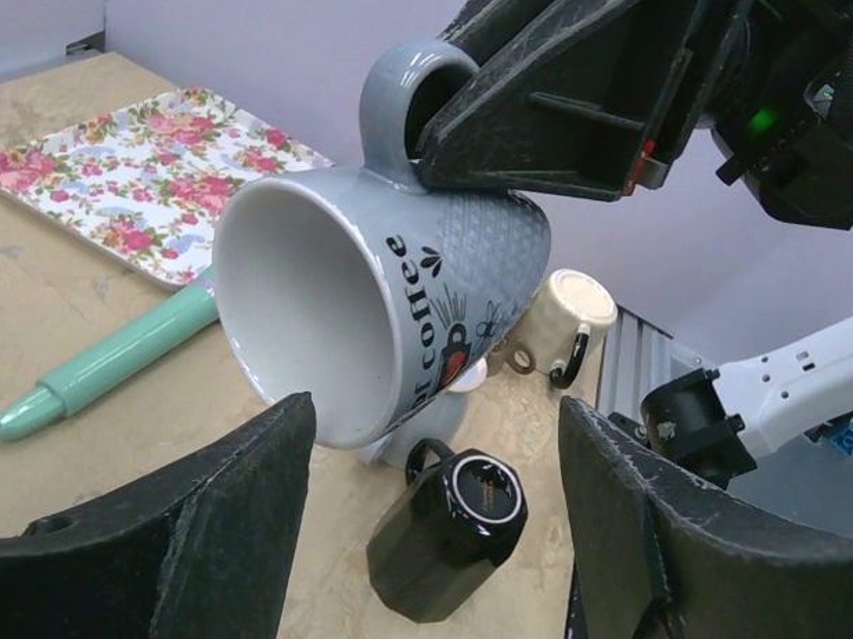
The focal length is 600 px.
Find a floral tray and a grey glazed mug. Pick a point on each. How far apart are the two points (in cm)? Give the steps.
Floral tray: pixel (133, 176), depth ≈ 58.2 cm
Grey glazed mug: pixel (378, 273), depth ≈ 12.2 cm
Difference in the image plane ≈ 33.6 cm
Depth difference = 58.2 - 12.2 = 46.0 cm
Straight-line distance = √(difference in the image plane² + depth difference²) = √(33.6² + 46.0²) = 57.0 cm
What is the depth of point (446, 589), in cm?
37.5
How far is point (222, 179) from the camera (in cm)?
63.7
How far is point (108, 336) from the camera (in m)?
0.423
